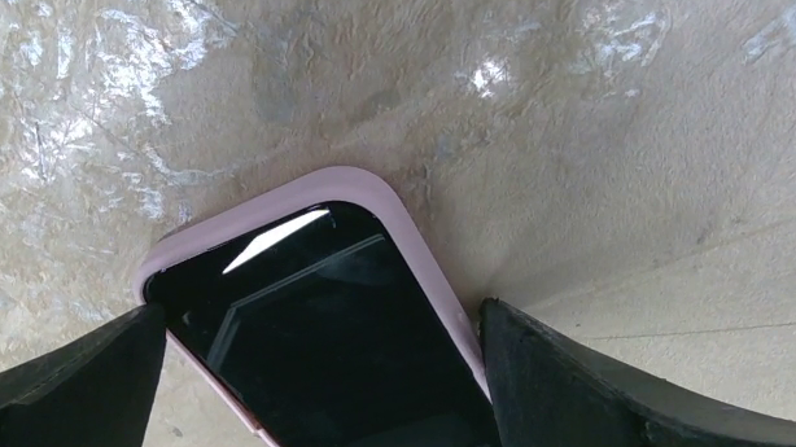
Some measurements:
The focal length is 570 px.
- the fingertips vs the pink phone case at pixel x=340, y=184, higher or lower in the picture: lower
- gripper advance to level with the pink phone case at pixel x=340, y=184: 1.5 cm
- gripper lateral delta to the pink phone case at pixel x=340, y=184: right: 0.6 cm
